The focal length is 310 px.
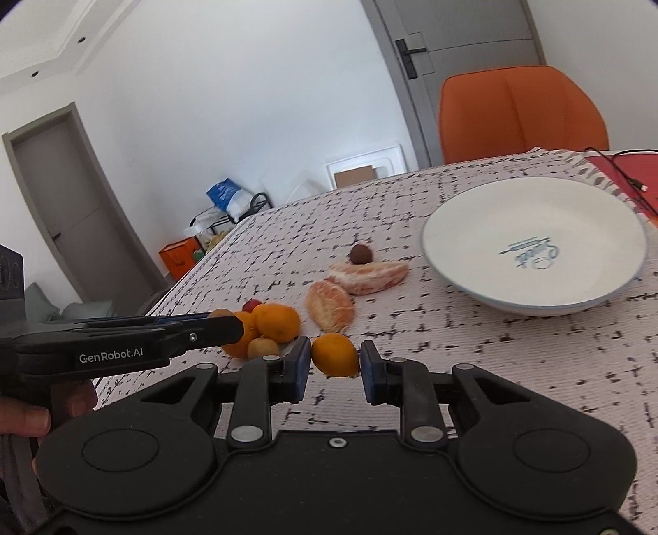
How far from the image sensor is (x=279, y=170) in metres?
1.908

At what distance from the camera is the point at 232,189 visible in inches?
77.77

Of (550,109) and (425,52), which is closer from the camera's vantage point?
(550,109)

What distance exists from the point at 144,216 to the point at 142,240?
25.9 cm

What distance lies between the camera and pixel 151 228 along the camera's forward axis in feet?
8.105

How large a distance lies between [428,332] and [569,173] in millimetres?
338

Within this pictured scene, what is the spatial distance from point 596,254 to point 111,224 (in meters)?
2.973

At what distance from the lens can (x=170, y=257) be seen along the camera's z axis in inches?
96.03

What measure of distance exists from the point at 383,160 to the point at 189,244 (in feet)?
5.360

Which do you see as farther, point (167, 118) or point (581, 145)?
point (167, 118)

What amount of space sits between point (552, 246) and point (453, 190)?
19.0cm

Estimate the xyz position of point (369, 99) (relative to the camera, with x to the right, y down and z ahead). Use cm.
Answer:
(17.3, -95.7, 151.5)

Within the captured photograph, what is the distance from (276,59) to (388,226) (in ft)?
5.462

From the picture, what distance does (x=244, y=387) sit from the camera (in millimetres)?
76

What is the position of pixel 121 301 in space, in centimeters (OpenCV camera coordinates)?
(-190.4, 25.8, 220.1)

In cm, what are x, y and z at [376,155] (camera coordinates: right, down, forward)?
(22.5, -67.0, 168.4)

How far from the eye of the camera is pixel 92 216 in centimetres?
196.2

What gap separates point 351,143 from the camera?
1.694 meters

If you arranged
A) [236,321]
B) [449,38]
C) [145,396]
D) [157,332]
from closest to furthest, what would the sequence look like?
[145,396]
[157,332]
[236,321]
[449,38]

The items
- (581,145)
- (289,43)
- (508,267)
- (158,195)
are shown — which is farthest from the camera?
(158,195)

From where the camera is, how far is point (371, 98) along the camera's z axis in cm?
150.9

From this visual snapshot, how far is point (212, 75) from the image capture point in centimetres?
157.7

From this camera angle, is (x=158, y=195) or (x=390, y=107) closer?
(x=390, y=107)
